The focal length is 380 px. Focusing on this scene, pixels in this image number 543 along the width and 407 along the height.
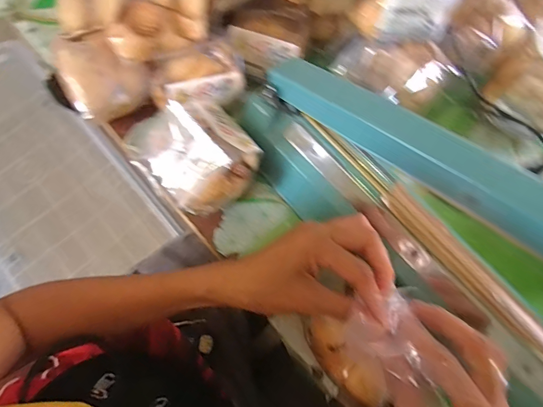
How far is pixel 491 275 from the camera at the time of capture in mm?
330

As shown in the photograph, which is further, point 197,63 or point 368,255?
point 197,63

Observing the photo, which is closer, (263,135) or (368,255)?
(368,255)

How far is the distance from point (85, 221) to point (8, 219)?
0.661 feet

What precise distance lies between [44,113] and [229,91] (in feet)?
3.188

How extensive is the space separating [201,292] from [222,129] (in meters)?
0.149

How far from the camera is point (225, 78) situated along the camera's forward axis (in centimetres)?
36.0

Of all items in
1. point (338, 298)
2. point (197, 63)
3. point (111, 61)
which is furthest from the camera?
point (197, 63)

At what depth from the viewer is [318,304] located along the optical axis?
288mm

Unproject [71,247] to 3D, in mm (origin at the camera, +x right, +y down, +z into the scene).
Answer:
(-528, 114, 977)

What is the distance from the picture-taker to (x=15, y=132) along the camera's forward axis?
3.437ft

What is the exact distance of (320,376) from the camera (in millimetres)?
364

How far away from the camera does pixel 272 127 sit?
1.200 feet

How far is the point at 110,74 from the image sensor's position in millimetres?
339

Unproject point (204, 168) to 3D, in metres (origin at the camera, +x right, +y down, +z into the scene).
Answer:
(-0.058, -0.030, 0.321)

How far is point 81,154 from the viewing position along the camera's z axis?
1.020 meters

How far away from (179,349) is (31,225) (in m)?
0.778

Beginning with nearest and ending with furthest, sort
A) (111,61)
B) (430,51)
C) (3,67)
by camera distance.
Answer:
(111,61)
(430,51)
(3,67)

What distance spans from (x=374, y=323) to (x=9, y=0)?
0.577m

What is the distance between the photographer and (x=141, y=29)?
31.3cm

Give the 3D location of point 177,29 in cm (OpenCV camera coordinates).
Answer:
(-8.5, -15.5, 32.9)

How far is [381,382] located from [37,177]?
3.466 ft

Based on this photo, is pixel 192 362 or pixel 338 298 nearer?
pixel 338 298
